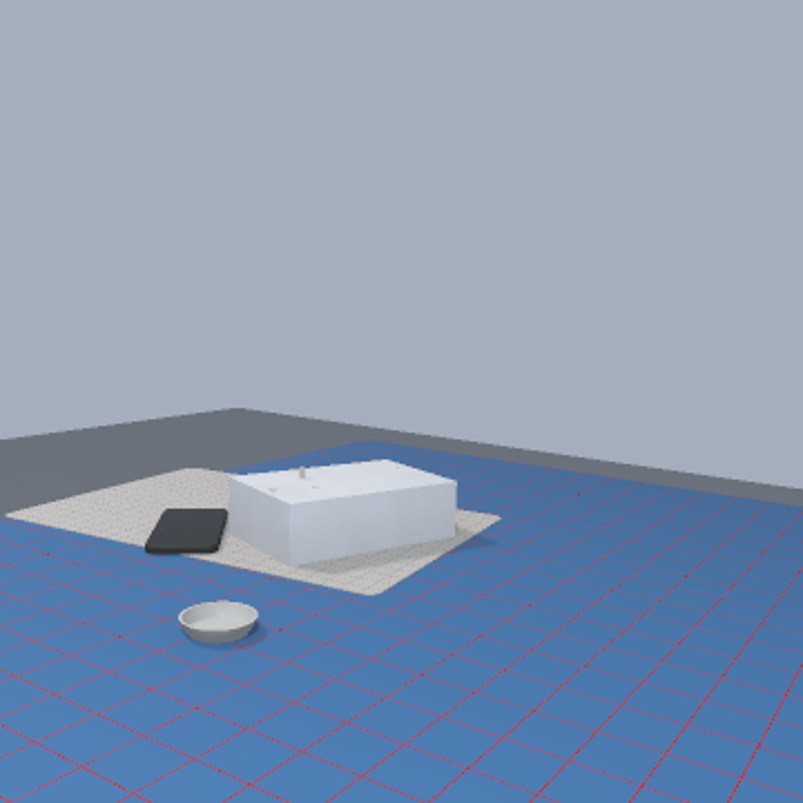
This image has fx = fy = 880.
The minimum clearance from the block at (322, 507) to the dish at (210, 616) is 12.7 cm.
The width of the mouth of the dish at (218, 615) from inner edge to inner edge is 5.4 cm.
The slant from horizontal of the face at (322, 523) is 90°.
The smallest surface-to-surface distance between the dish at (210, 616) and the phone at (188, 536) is 15.9 cm.
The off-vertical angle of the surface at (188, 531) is 90°.
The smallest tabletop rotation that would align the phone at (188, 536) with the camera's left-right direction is 83°.
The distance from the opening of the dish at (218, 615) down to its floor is 0.9 cm.
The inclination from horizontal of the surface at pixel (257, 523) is 90°.
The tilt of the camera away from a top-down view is 82°.
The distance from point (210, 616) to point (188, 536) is 20.1 cm.
